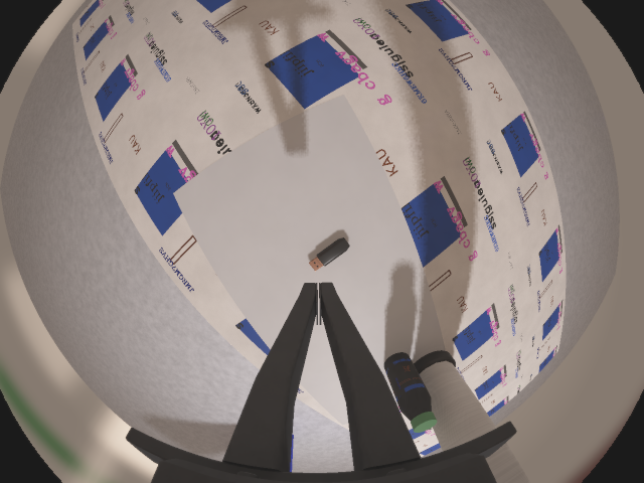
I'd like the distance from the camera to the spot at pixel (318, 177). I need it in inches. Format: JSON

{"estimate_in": 9.0}

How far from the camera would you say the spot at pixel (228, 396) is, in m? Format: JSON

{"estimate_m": 1.339}

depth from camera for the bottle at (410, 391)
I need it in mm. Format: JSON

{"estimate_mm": 214}

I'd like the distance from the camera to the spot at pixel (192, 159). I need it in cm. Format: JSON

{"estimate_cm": 21.6}

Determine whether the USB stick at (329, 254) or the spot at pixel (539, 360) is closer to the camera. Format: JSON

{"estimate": "USB stick at (329, 254)"}

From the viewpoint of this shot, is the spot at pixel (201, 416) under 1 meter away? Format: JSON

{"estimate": false}

